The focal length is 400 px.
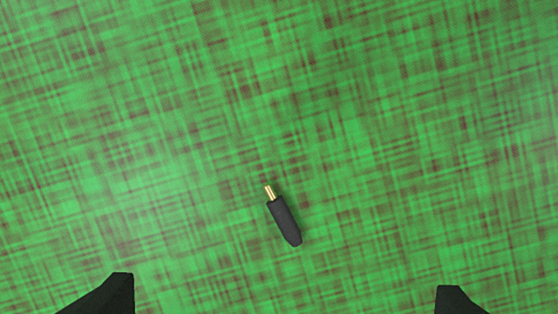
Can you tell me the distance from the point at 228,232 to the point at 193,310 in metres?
0.061

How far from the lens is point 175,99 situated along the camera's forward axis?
24.4cm

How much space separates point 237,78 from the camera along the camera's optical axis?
0.792 ft

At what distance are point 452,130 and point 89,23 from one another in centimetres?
22.6

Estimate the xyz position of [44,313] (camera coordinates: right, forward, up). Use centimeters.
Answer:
(-15.8, 27.1, -10.6)

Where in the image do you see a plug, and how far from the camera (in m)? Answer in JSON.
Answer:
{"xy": [282, 216], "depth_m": 0.245}

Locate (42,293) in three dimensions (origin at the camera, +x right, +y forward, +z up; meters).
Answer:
(-0.158, 0.269, -0.091)

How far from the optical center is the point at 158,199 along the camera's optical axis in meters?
0.256

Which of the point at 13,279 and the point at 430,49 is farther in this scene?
the point at 13,279

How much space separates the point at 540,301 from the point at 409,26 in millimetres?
199

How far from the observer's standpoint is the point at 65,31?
23.8cm

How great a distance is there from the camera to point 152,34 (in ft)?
0.778

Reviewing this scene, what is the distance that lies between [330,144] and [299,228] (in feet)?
0.184

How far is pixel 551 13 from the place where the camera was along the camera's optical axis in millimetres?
233

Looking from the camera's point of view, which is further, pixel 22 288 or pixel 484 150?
pixel 22 288

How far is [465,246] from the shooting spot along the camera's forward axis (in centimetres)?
25.9

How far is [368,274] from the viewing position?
0.264 metres
